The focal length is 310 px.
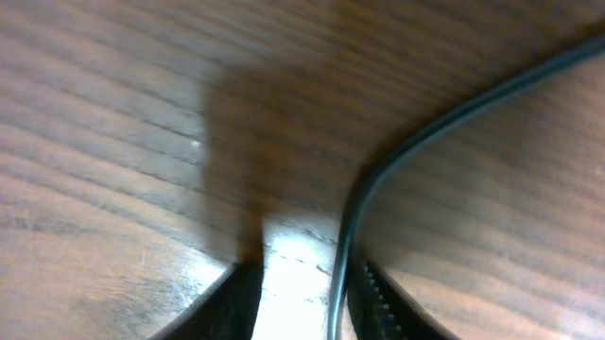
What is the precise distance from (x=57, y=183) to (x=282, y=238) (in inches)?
2.47

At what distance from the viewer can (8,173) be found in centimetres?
8.1

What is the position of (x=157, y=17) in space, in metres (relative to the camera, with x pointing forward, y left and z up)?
(0.067, 0.032, 0.034)

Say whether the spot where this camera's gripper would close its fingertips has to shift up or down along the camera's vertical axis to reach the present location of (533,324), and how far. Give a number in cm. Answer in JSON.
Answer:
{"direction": "down", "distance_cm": 2.0}

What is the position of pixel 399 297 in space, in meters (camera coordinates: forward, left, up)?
(0.070, -0.022, -0.029)

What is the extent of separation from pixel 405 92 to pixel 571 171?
0.173 feet

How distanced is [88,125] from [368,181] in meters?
0.073

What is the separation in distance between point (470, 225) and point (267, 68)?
0.234ft

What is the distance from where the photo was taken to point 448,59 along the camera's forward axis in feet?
0.234

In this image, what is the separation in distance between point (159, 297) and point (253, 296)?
0.032 m

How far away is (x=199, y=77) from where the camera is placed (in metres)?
0.072

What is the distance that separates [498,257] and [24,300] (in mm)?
150

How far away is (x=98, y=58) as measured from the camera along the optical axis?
0.230 ft

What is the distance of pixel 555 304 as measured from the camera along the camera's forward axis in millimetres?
102

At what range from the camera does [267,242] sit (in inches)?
3.55

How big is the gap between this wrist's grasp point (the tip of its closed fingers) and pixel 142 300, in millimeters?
52

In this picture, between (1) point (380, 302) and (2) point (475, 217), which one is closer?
(1) point (380, 302)

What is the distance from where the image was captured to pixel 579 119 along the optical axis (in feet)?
0.254

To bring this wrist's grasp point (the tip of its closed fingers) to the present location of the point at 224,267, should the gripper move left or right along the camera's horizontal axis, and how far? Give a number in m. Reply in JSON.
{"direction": "left", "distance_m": 0.024}

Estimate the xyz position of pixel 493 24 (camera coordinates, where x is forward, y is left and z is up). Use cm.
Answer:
(6.9, -4.3, 3.3)

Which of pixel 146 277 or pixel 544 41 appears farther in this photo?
pixel 146 277

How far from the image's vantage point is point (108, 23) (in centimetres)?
6.7

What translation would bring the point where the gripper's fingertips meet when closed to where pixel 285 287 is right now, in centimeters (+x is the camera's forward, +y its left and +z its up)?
(0.2, 0.5, -0.3)

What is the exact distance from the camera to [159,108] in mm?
75

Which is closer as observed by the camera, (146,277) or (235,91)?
(235,91)
